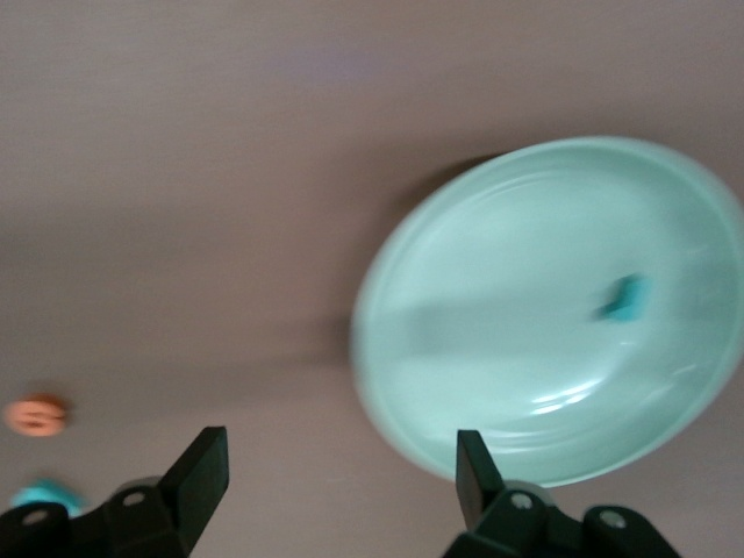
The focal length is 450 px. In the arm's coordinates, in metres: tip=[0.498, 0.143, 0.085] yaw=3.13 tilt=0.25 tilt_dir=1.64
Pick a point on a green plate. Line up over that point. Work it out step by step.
Green plate: at (551, 308)
Going straight down, the gripper lands at: (350, 330)
Error right in the picture ≈ 0.110 m
Error up in the picture ≈ 0.013 m
Picture right, in the arm's axes = (cos(yaw), sin(yaw)) = (cos(3.13), sin(3.13)) = (-1.000, 0.012)
Picture up, in the arm's axes = (-sin(yaw), cos(yaw)) = (-0.012, -1.000)
Move = error right × picture right + error up × picture up = 0.110 × (-1.000, 0.012) + 0.013 × (-0.012, -1.000) = (-0.110, -0.012) m
New position = tip + move = (0.498, 0.143) + (-0.110, -0.012) = (0.388, 0.131) m
Length of the move = √((-0.110)² + (-0.012)²) = 0.111 m
Already lined up (within 0.02 m)? 0.111 ≥ 0.02, so no
